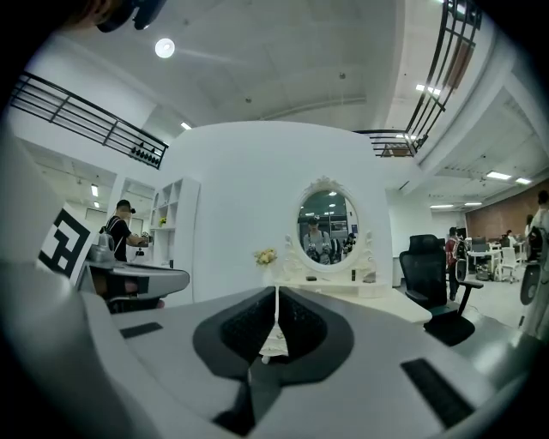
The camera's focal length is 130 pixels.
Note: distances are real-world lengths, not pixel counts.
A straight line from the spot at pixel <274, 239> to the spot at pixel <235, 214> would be 0.49 metres long.
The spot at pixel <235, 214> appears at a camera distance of 1.26 metres.
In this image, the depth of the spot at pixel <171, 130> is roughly 3.36 metres.
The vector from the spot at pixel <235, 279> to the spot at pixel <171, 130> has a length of 5.58 metres.
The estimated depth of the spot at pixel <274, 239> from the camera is 1.05 metres.
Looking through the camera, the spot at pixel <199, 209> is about 1.53 metres away.
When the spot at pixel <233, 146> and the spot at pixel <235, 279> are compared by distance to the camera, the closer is the spot at pixel <235, 279>.
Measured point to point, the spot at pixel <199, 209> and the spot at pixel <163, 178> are 1.89 metres apart.
